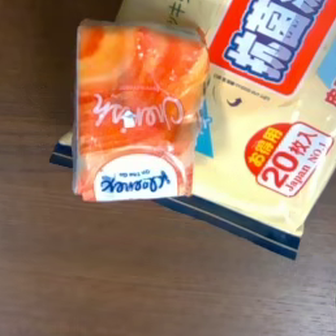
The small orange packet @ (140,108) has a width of 5.2 centimeters.
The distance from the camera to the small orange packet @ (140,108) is 17.1 centimeters.
